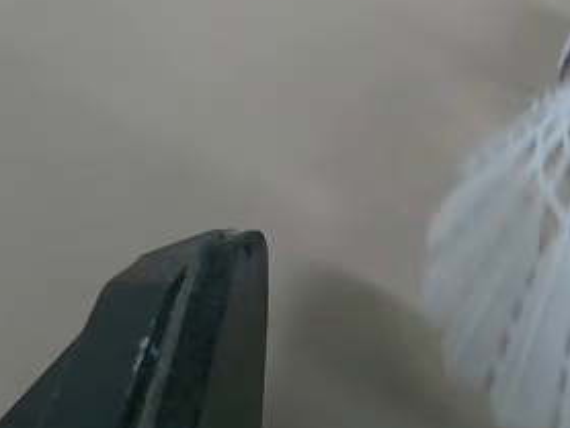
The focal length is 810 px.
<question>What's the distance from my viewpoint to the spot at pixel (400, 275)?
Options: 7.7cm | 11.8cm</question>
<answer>11.8cm</answer>
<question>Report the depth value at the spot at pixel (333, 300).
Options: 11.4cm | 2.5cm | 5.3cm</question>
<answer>11.4cm</answer>
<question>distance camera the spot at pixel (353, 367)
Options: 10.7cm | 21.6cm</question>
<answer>10.7cm</answer>
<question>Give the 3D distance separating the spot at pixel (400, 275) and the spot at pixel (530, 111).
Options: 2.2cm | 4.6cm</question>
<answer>4.6cm</answer>
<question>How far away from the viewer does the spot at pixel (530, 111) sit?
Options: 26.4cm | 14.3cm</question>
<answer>14.3cm</answer>
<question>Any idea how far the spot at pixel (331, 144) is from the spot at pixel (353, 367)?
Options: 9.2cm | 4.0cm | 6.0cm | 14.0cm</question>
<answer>4.0cm</answer>
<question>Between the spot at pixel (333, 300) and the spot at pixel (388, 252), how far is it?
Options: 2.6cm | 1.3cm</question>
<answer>1.3cm</answer>
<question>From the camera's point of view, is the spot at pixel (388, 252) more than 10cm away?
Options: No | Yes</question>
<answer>Yes</answer>
